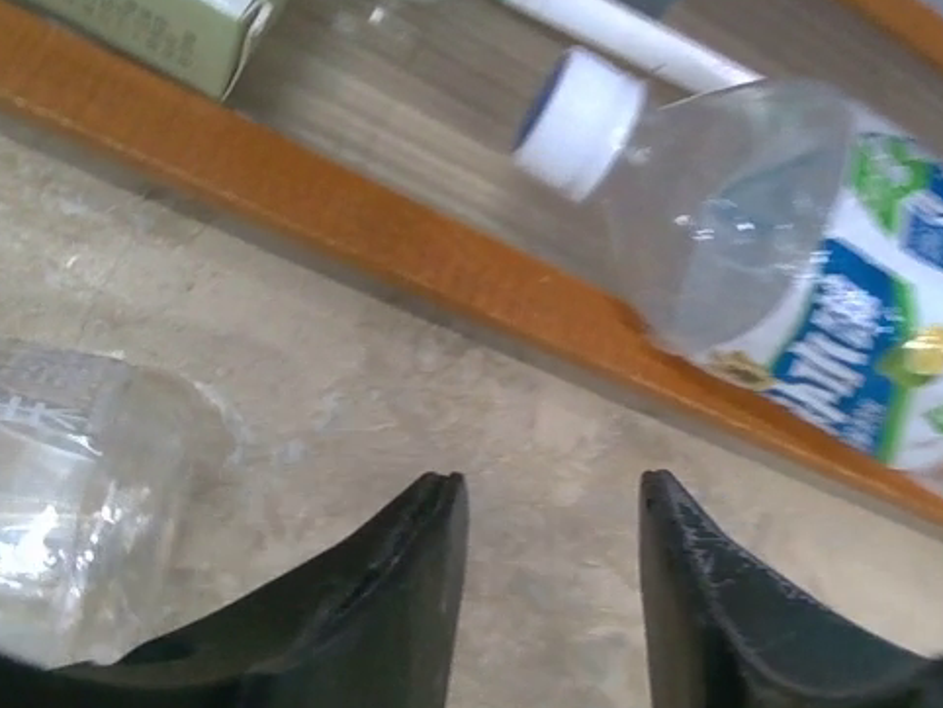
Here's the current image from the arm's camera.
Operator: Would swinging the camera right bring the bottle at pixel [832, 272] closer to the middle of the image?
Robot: Yes
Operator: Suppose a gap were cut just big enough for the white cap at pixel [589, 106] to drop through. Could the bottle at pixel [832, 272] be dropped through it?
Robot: No
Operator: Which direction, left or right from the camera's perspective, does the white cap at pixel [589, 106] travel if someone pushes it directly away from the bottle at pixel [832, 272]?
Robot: Left
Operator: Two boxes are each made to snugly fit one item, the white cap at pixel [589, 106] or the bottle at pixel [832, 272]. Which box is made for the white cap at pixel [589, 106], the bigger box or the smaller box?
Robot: The smaller box
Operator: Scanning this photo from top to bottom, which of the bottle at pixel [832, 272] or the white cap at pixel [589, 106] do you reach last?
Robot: The bottle
